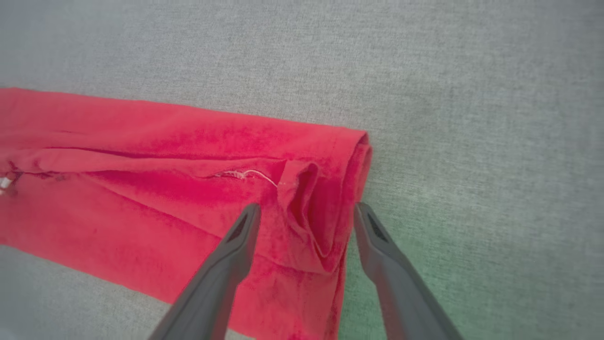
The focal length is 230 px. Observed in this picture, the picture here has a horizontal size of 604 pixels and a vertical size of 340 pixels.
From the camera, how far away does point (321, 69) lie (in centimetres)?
17.0

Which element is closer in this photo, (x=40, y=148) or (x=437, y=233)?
(x=437, y=233)

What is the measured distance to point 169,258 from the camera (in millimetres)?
151

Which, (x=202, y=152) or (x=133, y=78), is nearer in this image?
(x=202, y=152)

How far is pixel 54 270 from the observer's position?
19.7cm

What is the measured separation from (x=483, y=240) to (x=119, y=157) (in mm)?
233

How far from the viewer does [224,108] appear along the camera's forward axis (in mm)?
181

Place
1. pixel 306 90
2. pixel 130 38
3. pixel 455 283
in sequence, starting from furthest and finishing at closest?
pixel 130 38
pixel 306 90
pixel 455 283

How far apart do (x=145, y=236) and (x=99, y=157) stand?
0.225ft

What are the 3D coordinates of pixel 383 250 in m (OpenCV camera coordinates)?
(0.028, 0.027, 0.078)

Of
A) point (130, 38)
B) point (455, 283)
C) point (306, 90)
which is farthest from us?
point (130, 38)

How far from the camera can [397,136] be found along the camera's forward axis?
143 mm

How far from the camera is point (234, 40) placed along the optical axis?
0.20 m

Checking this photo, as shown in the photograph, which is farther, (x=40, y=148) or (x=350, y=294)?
(x=40, y=148)

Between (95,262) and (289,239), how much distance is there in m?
0.16

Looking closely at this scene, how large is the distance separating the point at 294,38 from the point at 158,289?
0.21m

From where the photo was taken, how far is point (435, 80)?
148mm

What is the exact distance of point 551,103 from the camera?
129mm

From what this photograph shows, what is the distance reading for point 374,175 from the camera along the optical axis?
0.14m

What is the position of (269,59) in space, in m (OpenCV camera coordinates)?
(-0.025, -0.086, 0.184)

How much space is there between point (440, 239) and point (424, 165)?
0.136 feet

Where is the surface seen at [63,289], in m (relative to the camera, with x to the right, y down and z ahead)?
(-0.206, 0.105, 0.191)

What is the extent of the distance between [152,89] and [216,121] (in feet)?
0.34
